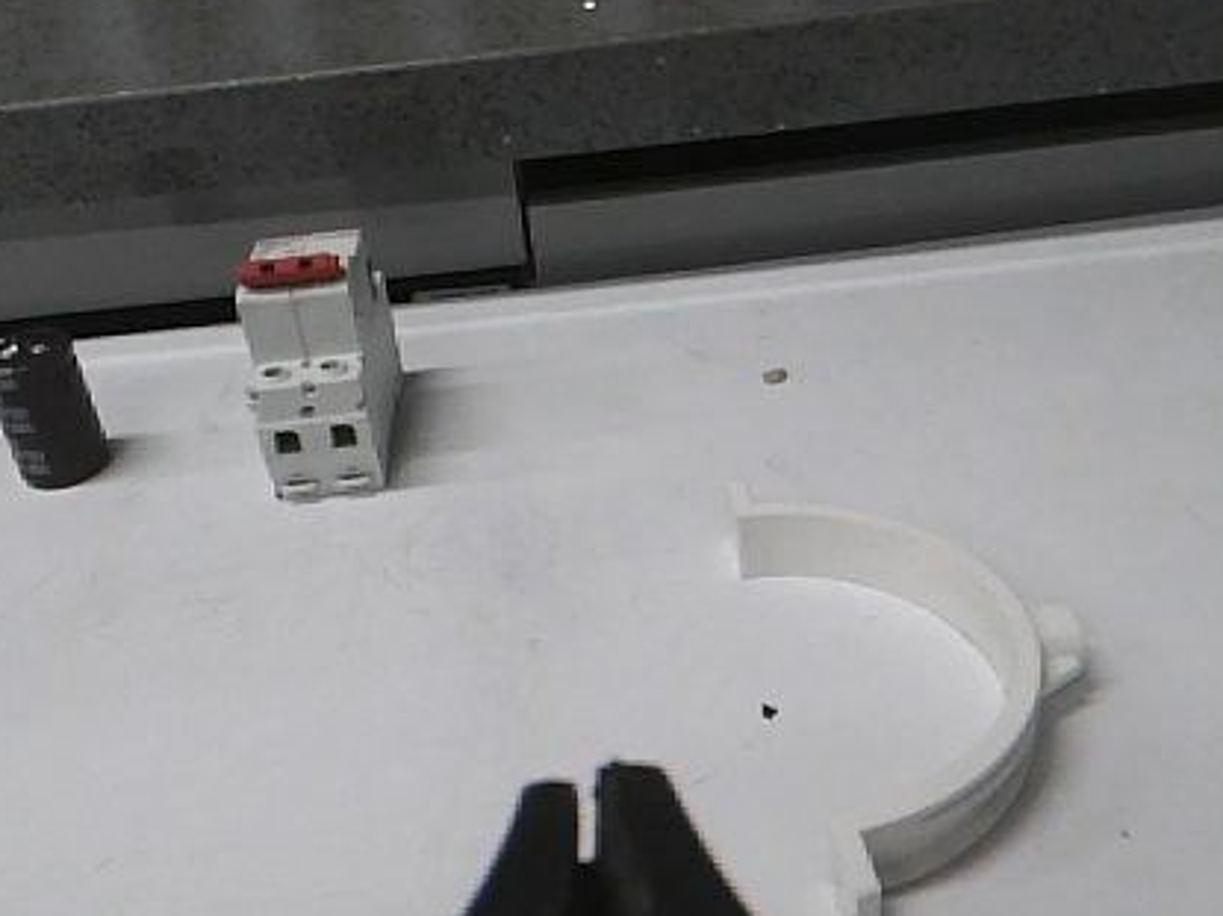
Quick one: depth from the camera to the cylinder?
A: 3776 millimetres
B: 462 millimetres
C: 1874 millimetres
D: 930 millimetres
B
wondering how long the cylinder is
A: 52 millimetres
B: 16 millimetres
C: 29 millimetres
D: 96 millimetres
A
